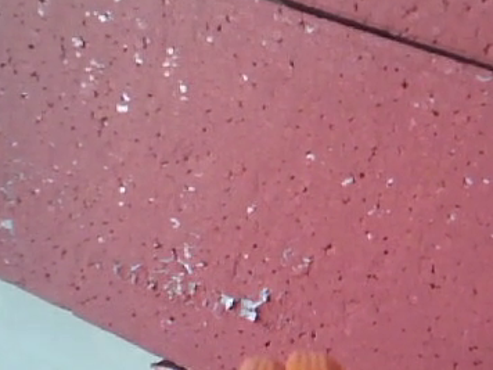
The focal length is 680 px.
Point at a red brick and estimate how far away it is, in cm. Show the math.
Position in the image: (442, 219)
Opposite edges: (193, 369), (343, 27)
Span in the image = sqrt((343 - 193)^2 + (369 - 27)^2) = 373 px
Actual span: about 11.7 cm
Distance = focal length * actual span / span in the image = 680 * 11.7 / 373 = 21.3 cm
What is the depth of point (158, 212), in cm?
22.4
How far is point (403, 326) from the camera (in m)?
0.20
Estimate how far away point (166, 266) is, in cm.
22.4
